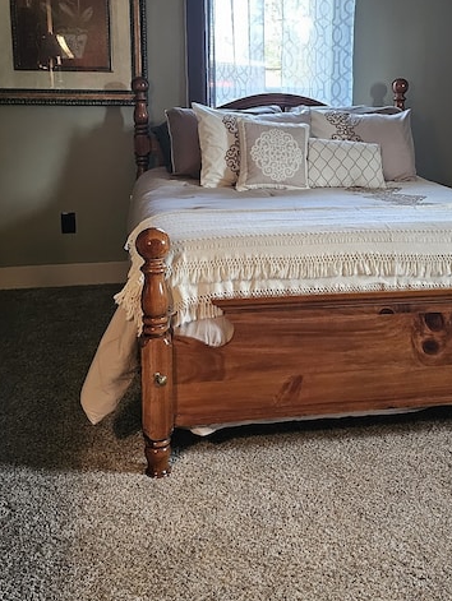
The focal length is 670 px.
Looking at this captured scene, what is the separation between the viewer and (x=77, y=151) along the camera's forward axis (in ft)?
13.3

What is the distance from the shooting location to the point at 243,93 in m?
4.01

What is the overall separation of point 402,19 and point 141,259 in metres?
2.90

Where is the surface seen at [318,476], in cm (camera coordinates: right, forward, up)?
(29, 211, -53)

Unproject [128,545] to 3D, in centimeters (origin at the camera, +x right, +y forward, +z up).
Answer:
(-25, 184, -62)

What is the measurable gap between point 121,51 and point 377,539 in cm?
314

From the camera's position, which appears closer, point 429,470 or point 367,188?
point 429,470

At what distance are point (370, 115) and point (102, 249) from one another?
1850 mm

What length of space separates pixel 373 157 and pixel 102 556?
226 centimetres

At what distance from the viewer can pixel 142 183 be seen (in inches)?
139

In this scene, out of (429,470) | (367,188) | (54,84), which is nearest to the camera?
(429,470)

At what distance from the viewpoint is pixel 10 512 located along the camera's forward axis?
78.8 inches

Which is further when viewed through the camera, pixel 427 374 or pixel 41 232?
pixel 41 232

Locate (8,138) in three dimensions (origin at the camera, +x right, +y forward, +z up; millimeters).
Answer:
(-1279, 3995, 963)

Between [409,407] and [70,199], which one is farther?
[70,199]

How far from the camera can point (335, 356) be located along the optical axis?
2.14 meters

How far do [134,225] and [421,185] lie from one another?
4.71 ft

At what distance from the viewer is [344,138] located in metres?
3.43

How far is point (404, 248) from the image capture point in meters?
2.12

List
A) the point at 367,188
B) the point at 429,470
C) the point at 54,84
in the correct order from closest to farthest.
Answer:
the point at 429,470
the point at 367,188
the point at 54,84

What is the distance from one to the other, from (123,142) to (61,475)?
243cm

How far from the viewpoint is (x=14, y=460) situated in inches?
89.6

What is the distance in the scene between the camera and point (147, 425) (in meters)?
2.10
